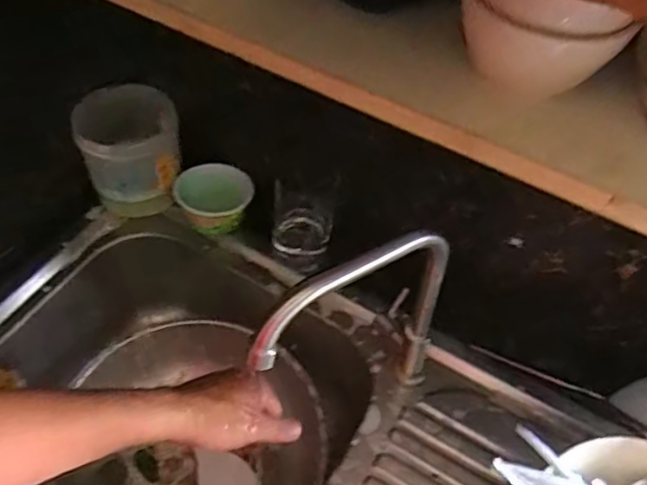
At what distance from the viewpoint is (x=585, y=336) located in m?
0.63

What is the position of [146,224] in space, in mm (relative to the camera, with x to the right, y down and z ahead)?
(-221, -22, 738)

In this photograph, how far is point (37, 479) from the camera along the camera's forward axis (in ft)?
1.38

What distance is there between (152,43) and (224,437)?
1.313ft

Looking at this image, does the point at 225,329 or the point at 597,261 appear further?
the point at 225,329

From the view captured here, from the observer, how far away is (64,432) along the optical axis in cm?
42.4

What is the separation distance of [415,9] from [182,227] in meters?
0.44

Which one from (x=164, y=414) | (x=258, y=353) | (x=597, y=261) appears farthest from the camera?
(x=597, y=261)

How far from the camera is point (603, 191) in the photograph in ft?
1.06

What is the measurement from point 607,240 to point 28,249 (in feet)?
2.06

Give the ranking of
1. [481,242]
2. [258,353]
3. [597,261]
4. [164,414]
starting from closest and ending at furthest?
[258,353]
[164,414]
[597,261]
[481,242]

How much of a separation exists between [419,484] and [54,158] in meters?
0.54

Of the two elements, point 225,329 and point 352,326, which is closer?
point 352,326

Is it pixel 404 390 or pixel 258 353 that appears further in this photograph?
pixel 404 390

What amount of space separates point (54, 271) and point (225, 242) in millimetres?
201

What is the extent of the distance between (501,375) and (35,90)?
58.0 centimetres

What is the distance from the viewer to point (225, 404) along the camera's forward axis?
49.7 cm

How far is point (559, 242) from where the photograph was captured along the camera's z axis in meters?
0.56

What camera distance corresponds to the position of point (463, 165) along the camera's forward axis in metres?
0.57

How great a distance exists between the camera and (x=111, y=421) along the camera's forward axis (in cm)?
44.2

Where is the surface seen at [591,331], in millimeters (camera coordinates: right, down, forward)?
(280, 93, 618)

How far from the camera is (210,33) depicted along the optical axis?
1.303 ft

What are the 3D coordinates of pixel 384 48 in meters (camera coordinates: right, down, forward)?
(0.041, -0.131, 0.398)
